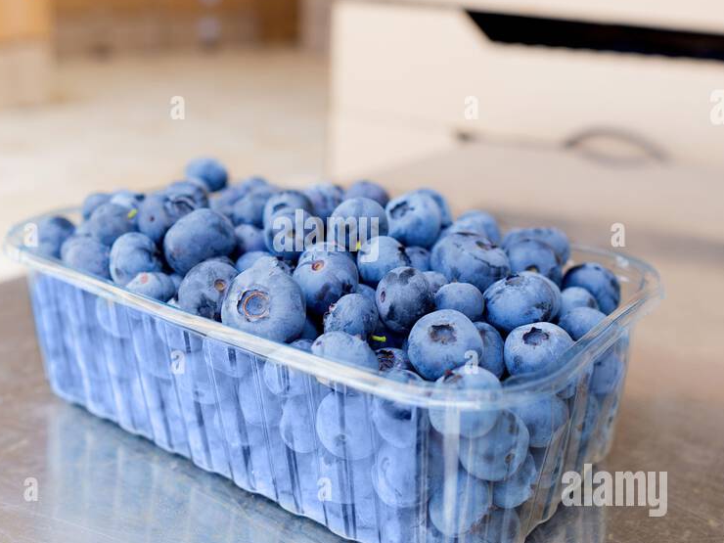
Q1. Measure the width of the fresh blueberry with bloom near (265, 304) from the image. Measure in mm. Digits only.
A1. 20

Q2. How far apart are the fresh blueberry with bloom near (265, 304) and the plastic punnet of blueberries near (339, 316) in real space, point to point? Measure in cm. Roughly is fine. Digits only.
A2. 2

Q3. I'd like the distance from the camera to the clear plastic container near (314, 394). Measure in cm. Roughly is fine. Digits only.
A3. 29

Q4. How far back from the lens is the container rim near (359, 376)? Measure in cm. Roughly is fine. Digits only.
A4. 28

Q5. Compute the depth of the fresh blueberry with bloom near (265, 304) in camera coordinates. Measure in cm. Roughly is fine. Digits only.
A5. 30

